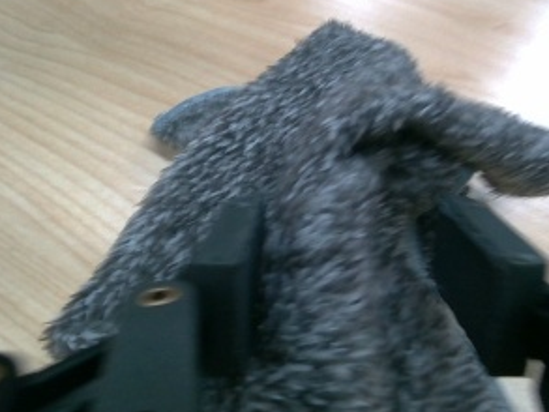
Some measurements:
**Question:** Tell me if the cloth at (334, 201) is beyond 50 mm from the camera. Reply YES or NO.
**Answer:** YES.

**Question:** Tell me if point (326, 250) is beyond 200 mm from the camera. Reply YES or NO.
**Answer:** NO.

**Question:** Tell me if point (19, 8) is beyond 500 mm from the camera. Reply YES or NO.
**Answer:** NO.

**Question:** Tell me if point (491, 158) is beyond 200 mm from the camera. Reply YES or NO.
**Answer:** NO.

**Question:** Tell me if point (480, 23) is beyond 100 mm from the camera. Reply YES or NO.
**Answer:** YES.

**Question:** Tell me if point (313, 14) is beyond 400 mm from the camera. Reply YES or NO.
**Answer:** NO.

